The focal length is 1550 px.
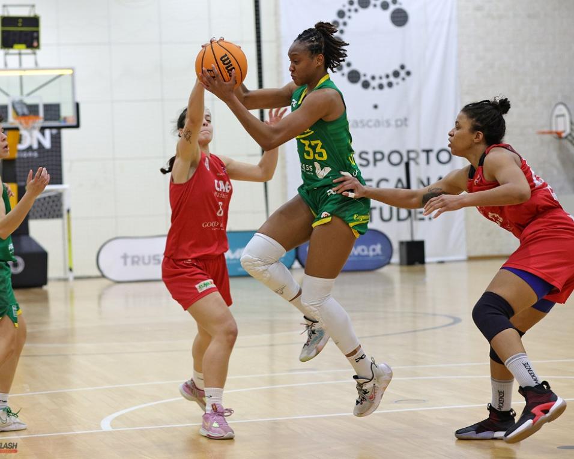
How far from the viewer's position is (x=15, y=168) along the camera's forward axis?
2687cm

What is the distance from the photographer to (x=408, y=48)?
33368mm

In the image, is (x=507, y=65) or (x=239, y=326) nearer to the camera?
(x=239, y=326)

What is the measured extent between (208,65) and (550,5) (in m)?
28.4

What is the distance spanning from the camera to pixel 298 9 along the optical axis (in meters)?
32.6

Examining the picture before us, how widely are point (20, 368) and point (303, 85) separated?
493cm

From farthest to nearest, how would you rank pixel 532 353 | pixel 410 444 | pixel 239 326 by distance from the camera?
pixel 239 326 > pixel 532 353 > pixel 410 444

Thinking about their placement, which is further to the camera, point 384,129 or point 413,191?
point 384,129

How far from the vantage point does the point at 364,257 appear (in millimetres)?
30379

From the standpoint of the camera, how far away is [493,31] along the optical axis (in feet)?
114

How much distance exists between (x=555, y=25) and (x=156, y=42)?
916cm

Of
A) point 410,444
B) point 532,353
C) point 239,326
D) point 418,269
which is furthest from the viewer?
point 418,269

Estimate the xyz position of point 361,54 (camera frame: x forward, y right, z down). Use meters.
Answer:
(33.16, 1.60, -3.73)

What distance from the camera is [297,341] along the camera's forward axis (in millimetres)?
13993

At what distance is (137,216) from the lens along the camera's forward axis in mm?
32324

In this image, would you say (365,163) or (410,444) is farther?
(365,163)

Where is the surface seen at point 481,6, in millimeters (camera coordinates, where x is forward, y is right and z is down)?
(34616, 4342, -4978)

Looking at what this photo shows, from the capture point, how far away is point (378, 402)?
802 cm

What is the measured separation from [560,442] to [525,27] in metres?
28.6

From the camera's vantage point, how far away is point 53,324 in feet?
57.9

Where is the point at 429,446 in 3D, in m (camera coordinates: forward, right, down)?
(7.15, 0.66, 1.00)

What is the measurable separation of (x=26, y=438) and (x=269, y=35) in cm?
2581

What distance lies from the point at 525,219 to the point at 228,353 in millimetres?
1755
